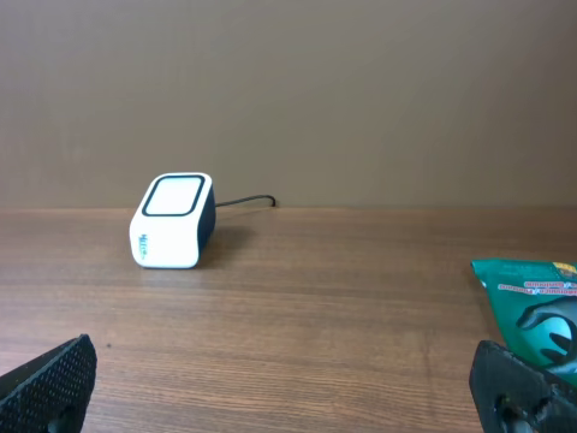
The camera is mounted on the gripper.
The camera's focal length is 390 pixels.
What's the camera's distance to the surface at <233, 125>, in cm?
59.2 centimeters
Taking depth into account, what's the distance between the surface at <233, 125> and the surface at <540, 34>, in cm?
42.2 centimeters
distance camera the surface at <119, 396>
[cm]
31.7 centimeters
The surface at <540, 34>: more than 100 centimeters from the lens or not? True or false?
false
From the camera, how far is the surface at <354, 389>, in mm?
308 millimeters
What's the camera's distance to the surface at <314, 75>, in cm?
54.5 centimeters
